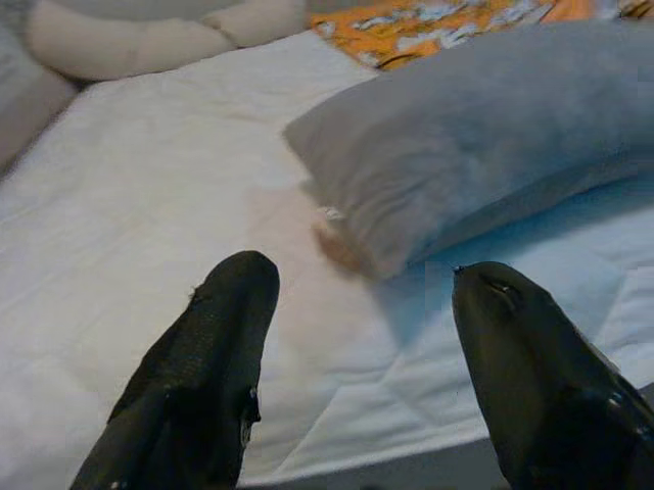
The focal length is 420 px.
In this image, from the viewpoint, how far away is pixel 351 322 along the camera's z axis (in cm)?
38.3

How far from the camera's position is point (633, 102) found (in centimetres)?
33.7

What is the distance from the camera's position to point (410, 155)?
31.7 centimetres

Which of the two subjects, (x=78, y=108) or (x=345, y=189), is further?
(x=78, y=108)

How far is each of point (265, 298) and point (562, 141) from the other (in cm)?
32.2

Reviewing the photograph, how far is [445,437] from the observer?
0.359 meters

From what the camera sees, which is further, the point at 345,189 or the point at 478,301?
the point at 345,189

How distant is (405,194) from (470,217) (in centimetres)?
5.7

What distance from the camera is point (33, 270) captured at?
19.68 inches

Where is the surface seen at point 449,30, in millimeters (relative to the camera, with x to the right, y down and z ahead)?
(261, -487, 942)

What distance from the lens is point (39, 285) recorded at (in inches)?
18.69

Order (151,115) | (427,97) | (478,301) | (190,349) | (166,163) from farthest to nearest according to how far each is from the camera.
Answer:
1. (151,115)
2. (166,163)
3. (427,97)
4. (478,301)
5. (190,349)

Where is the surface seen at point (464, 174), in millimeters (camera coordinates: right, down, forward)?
(99, -55, 316)

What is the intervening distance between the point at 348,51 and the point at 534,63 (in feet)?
2.311

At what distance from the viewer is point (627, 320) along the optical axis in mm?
377

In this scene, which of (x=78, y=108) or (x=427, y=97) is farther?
(x=78, y=108)

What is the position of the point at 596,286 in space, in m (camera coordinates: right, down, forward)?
(0.242, 0.036, 0.386)

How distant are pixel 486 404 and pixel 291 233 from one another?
1.330 feet

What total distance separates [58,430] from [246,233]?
25.6cm

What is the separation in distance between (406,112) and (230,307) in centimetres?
29.3

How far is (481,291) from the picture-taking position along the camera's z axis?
0.086 meters

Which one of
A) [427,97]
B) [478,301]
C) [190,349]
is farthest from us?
[427,97]

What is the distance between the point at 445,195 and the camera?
0.313 meters
